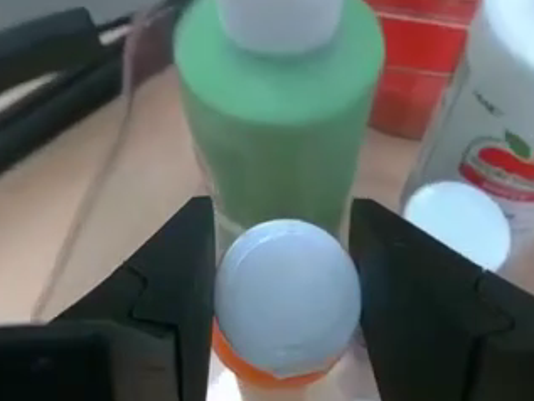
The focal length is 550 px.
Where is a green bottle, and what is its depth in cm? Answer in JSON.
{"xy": [277, 31], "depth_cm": 11.1}
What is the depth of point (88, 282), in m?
0.241
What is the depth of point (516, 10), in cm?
12.7
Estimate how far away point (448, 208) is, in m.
0.141
